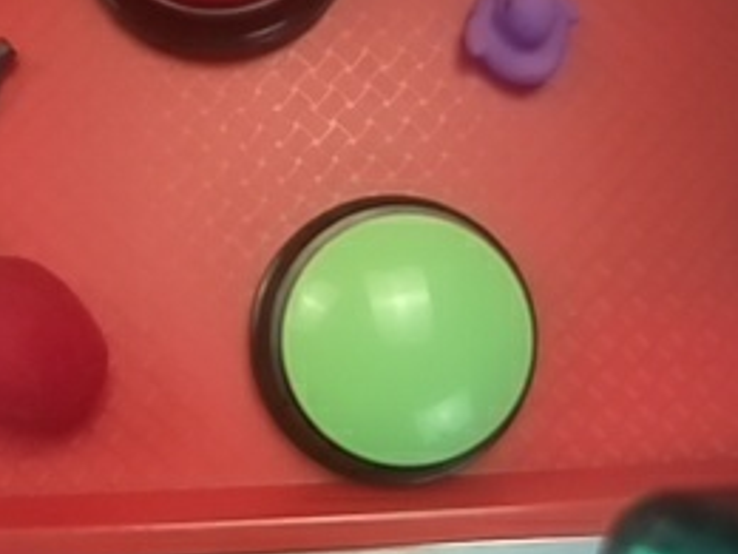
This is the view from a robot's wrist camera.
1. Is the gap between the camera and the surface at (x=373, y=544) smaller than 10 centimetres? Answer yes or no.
no
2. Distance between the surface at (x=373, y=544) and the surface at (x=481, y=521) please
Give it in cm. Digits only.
3.3
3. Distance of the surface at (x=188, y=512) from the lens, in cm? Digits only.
27.7
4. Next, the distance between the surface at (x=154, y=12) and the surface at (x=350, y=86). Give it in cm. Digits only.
6.6
